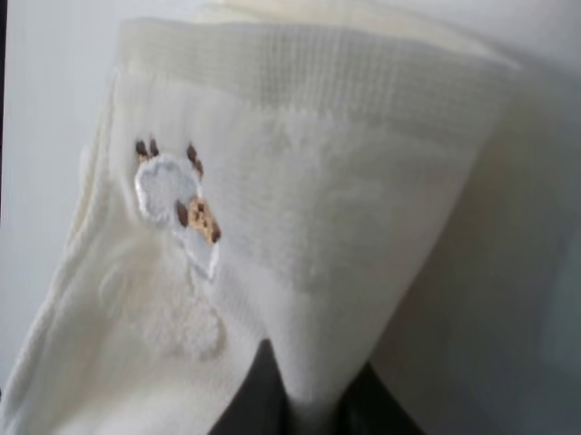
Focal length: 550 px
Ranking the spot at (466, 360) and the spot at (576, 73) by distance from the camera, which comes out farther?
Answer:
the spot at (466, 360)
Estimate depth: the spot at (578, 53). No need to be exact.
Answer:
99 mm
Would you say the spot at (493, 356) sits under 200 mm away from the camera? Write 1 for yes and 0 for no.
Answer:
1
How far into the scene is the spot at (564, 170), counting from the camera? No need to be exact.
Answer:
105 mm
How far into the scene is the spot at (559, 367), counting from the camera? No need to be exact.
Answer:
104 mm
Tell me how far into the scene the spot at (464, 418) sits, measured from the camera. No need to be exact.
Answer:
122 mm
I want to know how far the spot at (466, 360) is from the spot at (576, 73). No need to be exact.
Answer:
63 mm
